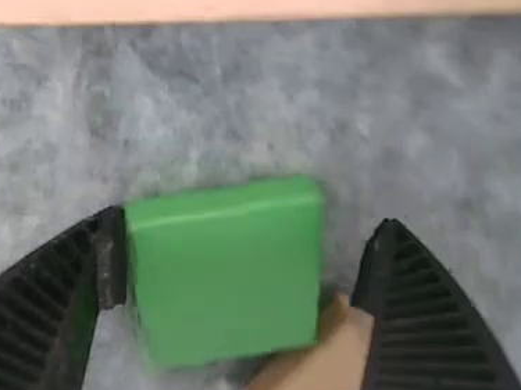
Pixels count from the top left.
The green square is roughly 3.6 cm across.
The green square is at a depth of 11.7 cm.
